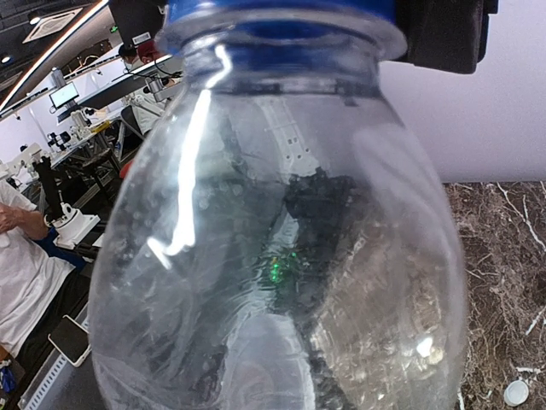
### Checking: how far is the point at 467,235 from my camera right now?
The point at 467,235 sits about 43.6 cm away.

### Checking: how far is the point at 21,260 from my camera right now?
The point at 21,260 sits about 69.2 cm away.

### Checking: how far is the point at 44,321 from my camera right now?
The point at 44,321 sits about 65.4 cm away.

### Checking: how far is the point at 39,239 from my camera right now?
The point at 39,239 sits about 81.0 cm away.

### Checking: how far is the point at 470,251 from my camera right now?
The point at 470,251 sits about 40.8 cm away.

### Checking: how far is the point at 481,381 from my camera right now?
The point at 481,381 sits about 24.8 cm away.

